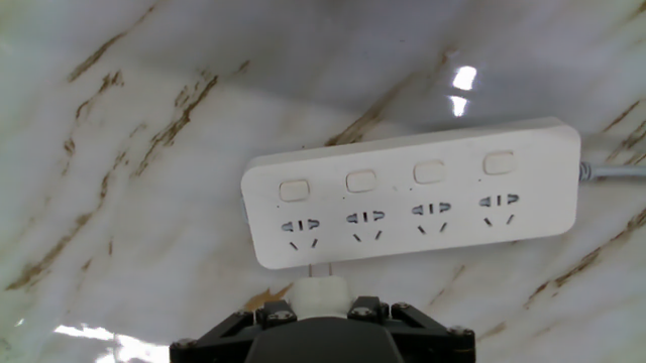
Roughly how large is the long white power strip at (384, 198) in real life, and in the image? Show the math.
Actual size ≈ 20.8 cm
Edge pixels: (247, 217), (578, 172)
Size in pixels = √((578 − 247)² + (217 − 172)²) = 334 px
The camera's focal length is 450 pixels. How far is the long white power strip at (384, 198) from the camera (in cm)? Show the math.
Depth = focal length × actual size ÷ size in pixels = 450 × 20.8 ÷ 334 = 28.0 cm
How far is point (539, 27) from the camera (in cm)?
28.0
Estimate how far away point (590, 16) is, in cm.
27.7
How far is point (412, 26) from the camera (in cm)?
27.9
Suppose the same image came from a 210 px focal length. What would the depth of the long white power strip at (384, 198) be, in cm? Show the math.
Depth = focal length × actual size ÷ size in pixels = 210 × 20.8 ÷ 334 = 13.1 cm
